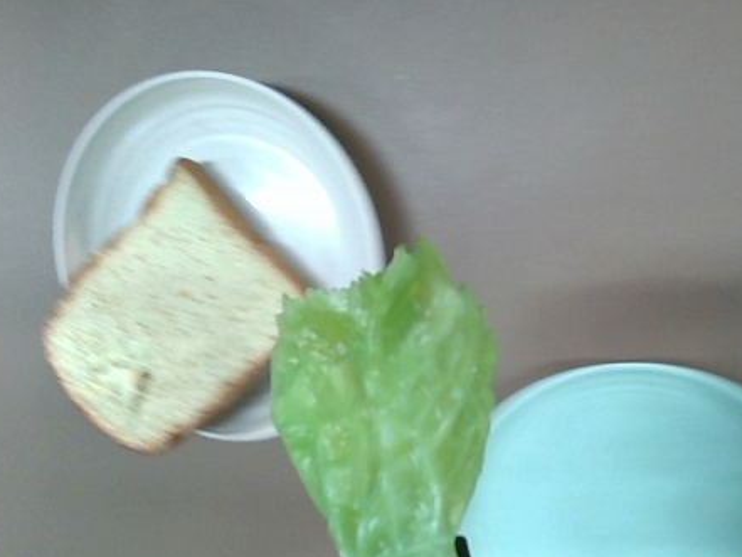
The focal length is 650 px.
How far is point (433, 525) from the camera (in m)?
0.123
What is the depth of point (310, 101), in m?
0.345
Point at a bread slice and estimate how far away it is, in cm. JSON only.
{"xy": [160, 334], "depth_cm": 35.4}
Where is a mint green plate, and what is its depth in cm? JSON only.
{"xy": [650, 495], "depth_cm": 33.9}
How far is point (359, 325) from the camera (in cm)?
14.0
